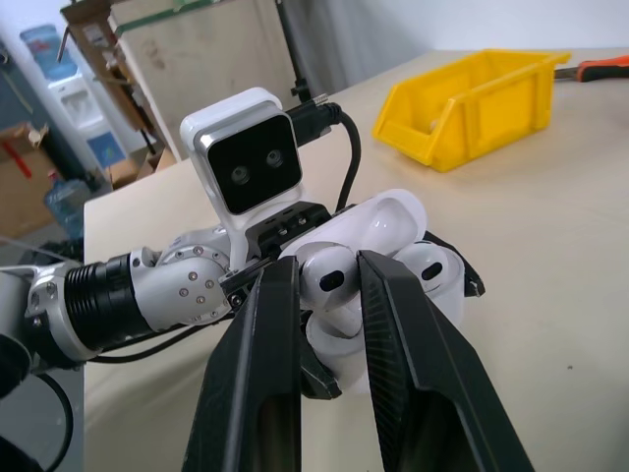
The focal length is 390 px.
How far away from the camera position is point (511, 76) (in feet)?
1.282

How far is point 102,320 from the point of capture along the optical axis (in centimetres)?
23.2

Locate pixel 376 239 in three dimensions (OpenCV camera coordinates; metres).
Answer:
(0.020, 0.001, 0.122)

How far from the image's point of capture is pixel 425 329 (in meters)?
0.067

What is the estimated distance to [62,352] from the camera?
0.229m

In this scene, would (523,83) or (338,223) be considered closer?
(338,223)

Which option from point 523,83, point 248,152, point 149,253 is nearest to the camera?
point 248,152

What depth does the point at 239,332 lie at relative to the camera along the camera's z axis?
2.69 inches

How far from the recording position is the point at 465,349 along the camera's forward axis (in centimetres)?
6.5

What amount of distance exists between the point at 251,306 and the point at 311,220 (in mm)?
104

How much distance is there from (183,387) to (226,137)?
214mm

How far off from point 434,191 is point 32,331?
37.1 cm

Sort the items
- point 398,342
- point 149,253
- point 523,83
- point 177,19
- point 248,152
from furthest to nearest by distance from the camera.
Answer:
point 177,19, point 523,83, point 149,253, point 248,152, point 398,342

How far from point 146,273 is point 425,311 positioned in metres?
0.205

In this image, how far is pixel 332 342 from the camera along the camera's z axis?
11.6 cm

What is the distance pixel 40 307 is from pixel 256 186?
0.152 meters

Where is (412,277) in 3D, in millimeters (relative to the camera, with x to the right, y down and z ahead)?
(20, 8, 79)

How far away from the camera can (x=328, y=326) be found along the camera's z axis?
116mm

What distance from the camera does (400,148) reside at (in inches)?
18.22

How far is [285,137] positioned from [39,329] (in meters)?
0.181

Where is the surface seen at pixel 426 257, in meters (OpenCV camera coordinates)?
(0.038, 0.007, 0.128)

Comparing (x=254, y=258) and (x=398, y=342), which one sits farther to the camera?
(x=254, y=258)
